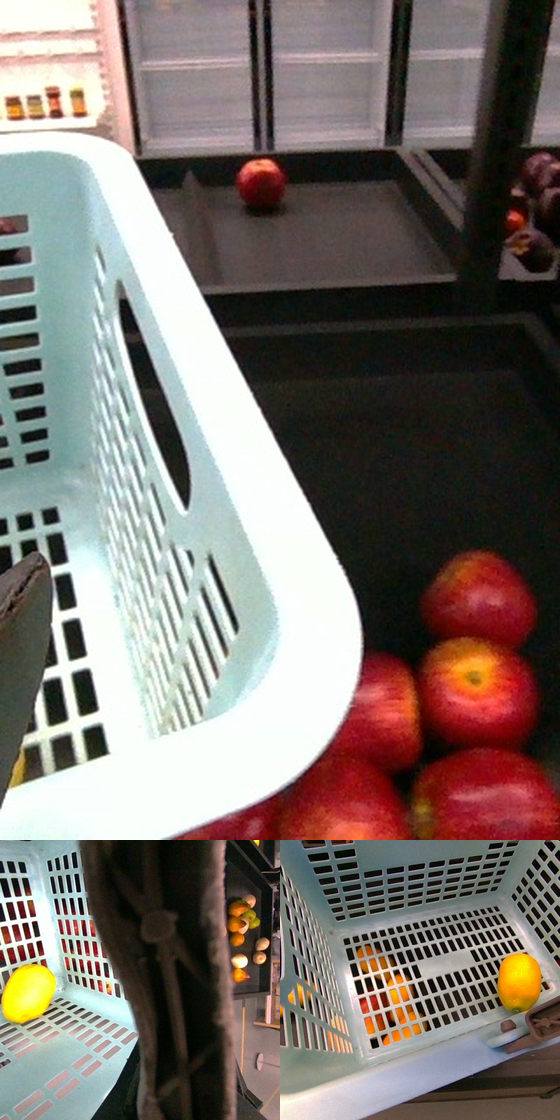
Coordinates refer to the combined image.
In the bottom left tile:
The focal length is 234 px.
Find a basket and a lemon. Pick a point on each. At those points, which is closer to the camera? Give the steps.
Basket: pixel (70, 1074), depth ≈ 22.8 cm
Lemon: pixel (29, 993), depth ≈ 28.7 cm
Depths: 22.8 < 28.7
Closer: basket
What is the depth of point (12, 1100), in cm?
20.2
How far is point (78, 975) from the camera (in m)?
0.343
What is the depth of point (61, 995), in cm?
35.4
